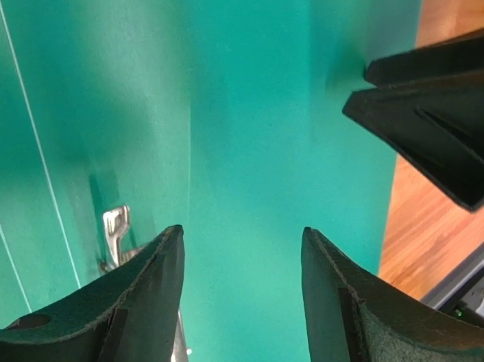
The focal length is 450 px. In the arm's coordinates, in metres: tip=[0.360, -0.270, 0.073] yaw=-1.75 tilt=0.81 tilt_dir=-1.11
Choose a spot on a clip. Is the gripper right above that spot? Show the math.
Clip: pixel (116, 226)
Going straight down, the gripper lands at: (152, 182)
Offset right in the picture ≈ -0.019 m
Offset up in the picture ≈ -0.015 m
Picture right, in the arm's axes = (cos(yaw), sin(yaw)) = (cos(-1.75), sin(-1.75)) = (-0.178, -0.984)
Picture up, in the arm's axes = (-sin(yaw), cos(yaw)) = (0.984, -0.178)
Move = offset right · picture right + offset up · picture up = -0.019 · (-0.178, -0.984) + (-0.015) · (0.984, -0.178) = (-0.011, 0.021) m
New position = tip + move = (0.360, -0.270) + (-0.011, 0.021) = (0.349, -0.249) m
Length of the move = √((-0.011)² + 0.021²) = 0.024 m
Lined up (within 0.02 m)? 0.024 ≥ 0.02, so no
